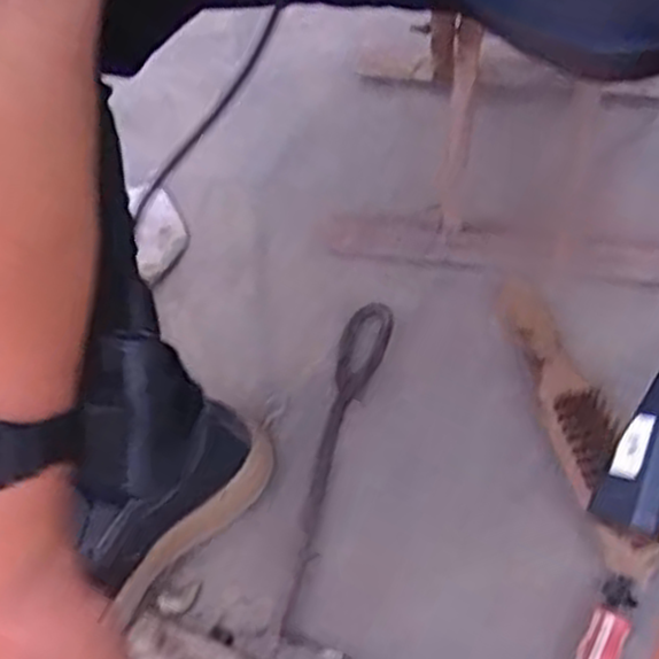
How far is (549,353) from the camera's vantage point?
684mm

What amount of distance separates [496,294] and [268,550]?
0.922ft

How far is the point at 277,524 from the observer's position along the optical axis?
0.641 m

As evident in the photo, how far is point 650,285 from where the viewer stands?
2.460ft

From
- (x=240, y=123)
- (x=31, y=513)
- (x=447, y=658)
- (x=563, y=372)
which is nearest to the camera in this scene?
(x=31, y=513)

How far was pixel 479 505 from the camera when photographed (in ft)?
2.140

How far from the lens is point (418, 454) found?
26.62 inches

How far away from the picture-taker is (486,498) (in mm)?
654

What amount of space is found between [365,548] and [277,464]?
9.0 cm

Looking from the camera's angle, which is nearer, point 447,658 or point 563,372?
point 447,658

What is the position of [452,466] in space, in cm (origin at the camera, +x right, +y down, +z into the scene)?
(9.3, 10.4, 67.0)

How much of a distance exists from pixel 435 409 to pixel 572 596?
17.0 centimetres

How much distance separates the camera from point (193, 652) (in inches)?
22.23

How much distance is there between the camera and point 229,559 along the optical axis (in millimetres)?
629

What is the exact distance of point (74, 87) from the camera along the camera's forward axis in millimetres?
305

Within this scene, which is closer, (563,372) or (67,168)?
(67,168)

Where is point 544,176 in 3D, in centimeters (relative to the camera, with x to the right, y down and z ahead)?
(18.0, -12.9, 73.3)

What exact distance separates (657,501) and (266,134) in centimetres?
61.6

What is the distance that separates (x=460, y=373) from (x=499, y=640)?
0.206m

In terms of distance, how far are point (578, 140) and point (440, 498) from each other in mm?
315

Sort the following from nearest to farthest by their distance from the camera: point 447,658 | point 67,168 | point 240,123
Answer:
point 67,168 < point 447,658 < point 240,123

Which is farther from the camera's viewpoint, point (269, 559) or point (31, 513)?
point (269, 559)

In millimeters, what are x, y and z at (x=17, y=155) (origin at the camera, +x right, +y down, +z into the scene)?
(-105, -59, 293)
